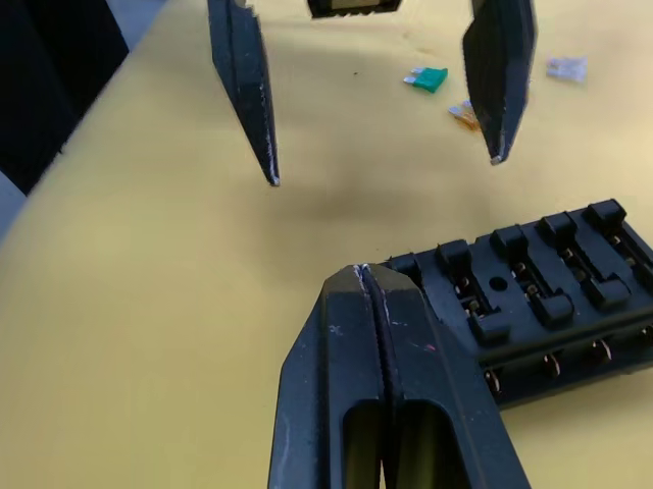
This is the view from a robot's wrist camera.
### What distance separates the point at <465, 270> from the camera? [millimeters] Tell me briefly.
It's about 119 millimetres away.

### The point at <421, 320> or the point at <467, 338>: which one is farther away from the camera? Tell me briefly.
The point at <467, 338> is further.

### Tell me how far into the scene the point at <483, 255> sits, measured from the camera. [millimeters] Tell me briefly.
Close to 121 millimetres.

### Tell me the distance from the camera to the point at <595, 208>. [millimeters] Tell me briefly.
Depth: 121 millimetres.

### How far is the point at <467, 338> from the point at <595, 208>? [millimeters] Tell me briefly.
60 millimetres

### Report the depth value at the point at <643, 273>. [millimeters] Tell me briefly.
It's about 109 millimetres away.

